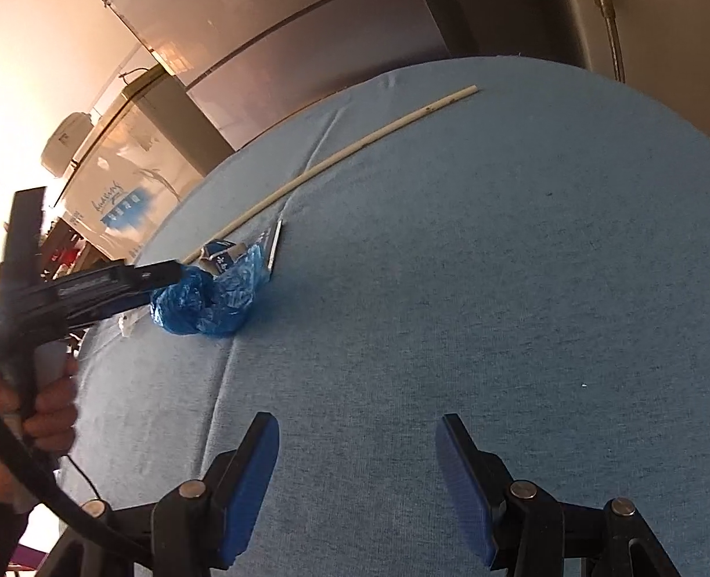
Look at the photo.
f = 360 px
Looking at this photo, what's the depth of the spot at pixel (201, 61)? 23.9 in
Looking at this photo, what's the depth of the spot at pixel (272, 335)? 10.6 in
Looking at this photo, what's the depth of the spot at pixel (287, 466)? 7.7 in
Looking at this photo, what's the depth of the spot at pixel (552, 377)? 6.1 in
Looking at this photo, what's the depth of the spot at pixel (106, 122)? 33.3 in
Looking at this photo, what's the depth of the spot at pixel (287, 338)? 10.3 in
